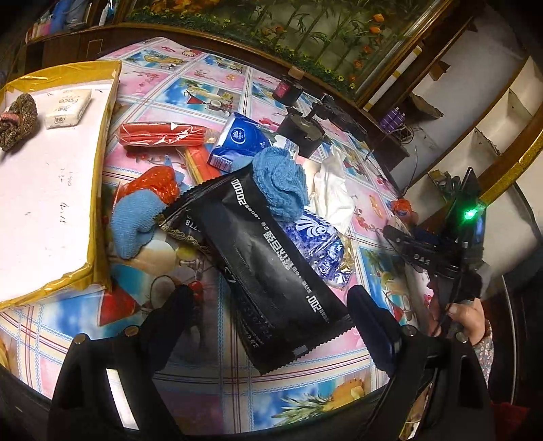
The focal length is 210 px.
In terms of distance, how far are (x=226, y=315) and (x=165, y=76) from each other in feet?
1.312

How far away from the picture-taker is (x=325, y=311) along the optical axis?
11.1 cm

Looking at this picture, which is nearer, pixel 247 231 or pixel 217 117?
pixel 247 231

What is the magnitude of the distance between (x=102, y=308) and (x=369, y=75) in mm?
1737

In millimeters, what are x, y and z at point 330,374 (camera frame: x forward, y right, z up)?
(140, 51, -123)

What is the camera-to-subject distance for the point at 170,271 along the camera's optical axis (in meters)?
0.131

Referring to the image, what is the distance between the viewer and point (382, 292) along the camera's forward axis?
0.229m

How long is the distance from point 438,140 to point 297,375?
1.865 m

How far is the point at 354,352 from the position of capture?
0.531ft

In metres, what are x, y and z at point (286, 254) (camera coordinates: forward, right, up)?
(0.115, 0.009, -0.015)

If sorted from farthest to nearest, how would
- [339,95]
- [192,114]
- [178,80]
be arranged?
[339,95], [178,80], [192,114]

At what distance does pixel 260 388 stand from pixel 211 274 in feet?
0.296

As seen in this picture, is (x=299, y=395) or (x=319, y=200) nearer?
(x=299, y=395)

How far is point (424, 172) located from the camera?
42.62 inches

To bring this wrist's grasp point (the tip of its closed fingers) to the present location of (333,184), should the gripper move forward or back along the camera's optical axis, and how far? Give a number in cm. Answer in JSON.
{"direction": "forward", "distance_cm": 7.6}

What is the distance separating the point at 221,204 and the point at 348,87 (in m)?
1.553

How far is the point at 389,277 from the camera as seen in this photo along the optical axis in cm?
25.5

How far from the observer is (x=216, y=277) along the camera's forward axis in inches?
5.71

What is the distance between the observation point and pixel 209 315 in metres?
0.128

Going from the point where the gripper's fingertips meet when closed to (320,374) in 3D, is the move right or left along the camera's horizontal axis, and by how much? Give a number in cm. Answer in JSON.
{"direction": "right", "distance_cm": 4.1}

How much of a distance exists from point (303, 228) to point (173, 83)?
1.090 ft

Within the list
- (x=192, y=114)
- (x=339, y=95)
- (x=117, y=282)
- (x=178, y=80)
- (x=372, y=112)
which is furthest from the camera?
(x=372, y=112)

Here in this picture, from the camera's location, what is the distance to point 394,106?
1.202 m

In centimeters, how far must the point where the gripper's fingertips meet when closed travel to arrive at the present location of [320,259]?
4.1

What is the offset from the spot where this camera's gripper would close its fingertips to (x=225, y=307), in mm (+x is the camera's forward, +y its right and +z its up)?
(5, -31, -21)

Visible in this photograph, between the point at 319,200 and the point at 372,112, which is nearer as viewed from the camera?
the point at 319,200

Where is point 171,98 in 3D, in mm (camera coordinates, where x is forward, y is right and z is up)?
(237, -146, 190)
